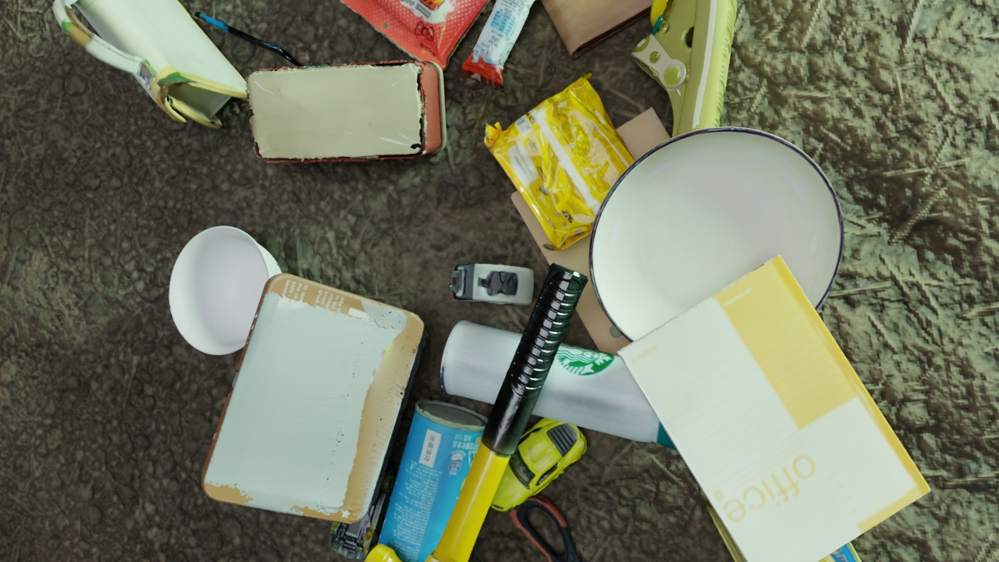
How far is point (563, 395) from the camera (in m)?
0.558
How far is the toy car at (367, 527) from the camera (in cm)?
66.2
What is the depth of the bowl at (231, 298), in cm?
68.1
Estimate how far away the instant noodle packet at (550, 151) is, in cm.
61.1
